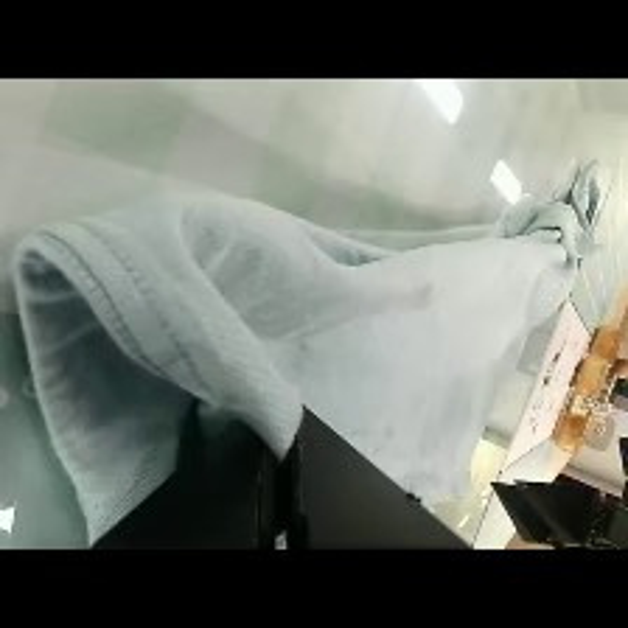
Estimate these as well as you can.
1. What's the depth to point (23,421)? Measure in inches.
6.3 in
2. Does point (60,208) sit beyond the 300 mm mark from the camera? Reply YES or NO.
NO
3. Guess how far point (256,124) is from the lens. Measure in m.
0.201 m
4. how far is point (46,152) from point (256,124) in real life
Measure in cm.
7.4 cm
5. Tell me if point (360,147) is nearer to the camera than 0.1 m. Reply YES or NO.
NO
